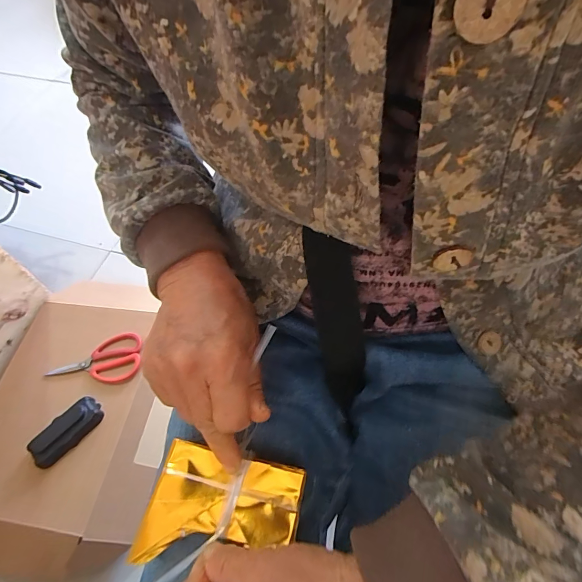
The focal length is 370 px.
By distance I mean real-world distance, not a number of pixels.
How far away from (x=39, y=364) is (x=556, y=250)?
2.452ft

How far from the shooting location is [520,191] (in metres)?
0.145

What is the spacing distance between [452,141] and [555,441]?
0.488 ft

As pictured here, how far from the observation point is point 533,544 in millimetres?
151

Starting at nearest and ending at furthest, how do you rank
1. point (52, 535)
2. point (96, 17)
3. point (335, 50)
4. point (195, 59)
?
point (335, 50)
point (195, 59)
point (96, 17)
point (52, 535)

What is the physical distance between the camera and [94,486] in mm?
528

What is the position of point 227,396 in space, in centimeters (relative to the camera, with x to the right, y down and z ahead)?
(-3.8, 6.3, 22.1)

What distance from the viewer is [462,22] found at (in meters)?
0.103

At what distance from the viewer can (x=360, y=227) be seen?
0.179 m

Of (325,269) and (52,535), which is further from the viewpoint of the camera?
(52,535)

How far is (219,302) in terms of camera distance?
24.2 cm

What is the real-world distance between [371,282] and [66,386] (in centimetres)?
59.4

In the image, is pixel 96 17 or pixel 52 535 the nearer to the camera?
pixel 96 17

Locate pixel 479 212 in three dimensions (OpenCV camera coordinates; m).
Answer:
(0.076, -0.032, 0.150)

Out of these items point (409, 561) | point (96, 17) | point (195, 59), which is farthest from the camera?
point (96, 17)

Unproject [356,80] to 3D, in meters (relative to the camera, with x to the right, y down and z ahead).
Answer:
(0.023, -0.073, 0.130)

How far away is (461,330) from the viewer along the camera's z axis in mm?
261

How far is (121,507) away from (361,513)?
16.04 inches

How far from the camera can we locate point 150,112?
11.72 inches

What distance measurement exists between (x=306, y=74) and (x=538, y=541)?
0.210 meters

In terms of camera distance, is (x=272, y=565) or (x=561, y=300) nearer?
(x=272, y=565)

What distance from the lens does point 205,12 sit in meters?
0.166

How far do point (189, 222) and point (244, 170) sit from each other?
0.093m
